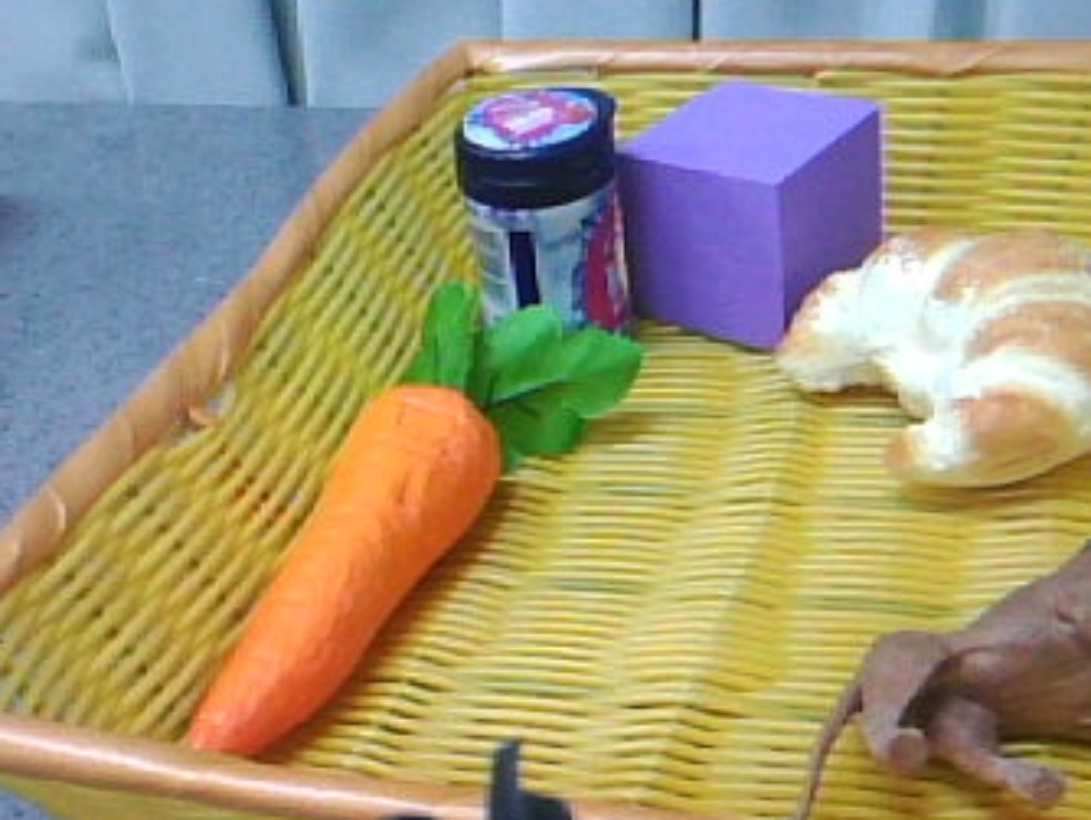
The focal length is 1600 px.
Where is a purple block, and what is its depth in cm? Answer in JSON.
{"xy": [752, 187], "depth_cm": 47.9}
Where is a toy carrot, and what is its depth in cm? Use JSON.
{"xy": [511, 390], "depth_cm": 46.4}
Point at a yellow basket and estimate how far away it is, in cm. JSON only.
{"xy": [658, 612], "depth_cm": 40.6}
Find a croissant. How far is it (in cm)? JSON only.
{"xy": [991, 331], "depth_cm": 43.2}
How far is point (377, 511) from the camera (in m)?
0.40
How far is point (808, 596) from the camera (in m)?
0.41
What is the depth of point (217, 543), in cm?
39.9
